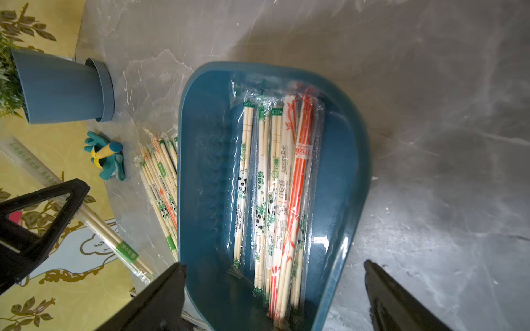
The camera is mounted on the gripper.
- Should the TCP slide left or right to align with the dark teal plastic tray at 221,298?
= left
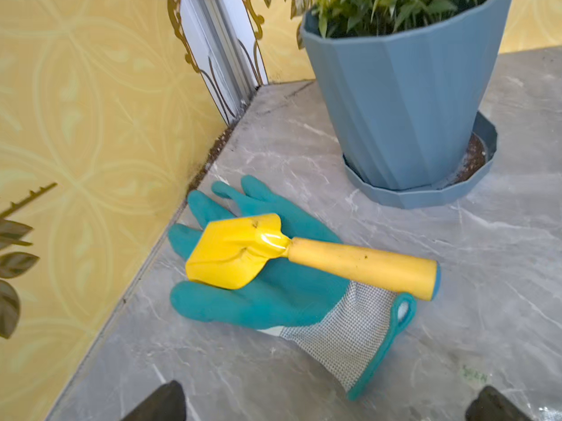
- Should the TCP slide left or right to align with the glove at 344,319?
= right
